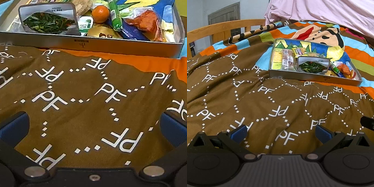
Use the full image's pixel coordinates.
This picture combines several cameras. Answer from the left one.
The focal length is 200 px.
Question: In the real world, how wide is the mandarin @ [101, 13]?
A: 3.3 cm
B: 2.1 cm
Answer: A: 3.3 cm

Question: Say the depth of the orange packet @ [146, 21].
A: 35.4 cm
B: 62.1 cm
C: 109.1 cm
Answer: A: 35.4 cm

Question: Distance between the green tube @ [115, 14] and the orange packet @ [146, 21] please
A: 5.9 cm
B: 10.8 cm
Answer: A: 5.9 cm

